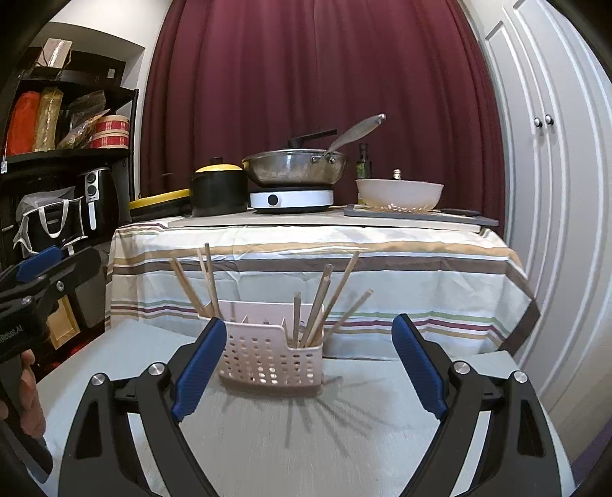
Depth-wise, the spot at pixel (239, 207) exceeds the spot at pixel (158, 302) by 14 centimeters.
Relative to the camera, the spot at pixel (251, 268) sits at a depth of 52 centimeters.
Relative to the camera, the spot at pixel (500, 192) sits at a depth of 66 centimeters.
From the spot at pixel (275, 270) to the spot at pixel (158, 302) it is 43 centimeters.
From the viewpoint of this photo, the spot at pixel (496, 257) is 39 centimeters away.
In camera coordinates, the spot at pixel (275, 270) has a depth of 51 centimeters.
